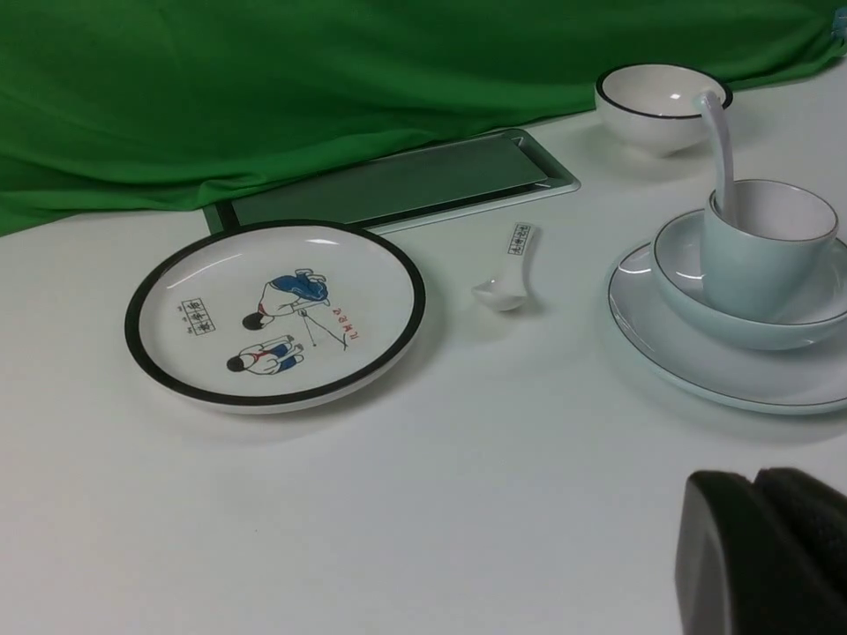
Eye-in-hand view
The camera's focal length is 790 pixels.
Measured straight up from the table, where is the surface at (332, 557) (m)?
0.000 m.
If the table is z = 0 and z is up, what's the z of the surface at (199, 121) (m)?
0.057 m.
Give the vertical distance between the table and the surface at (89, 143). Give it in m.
0.055 m.
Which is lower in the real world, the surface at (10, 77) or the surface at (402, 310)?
The surface at (402, 310).
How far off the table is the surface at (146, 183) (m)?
0.019 m.
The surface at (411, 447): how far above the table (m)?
0.000 m.
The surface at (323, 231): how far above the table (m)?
0.023 m.
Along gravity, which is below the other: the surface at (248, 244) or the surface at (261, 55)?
The surface at (248, 244).
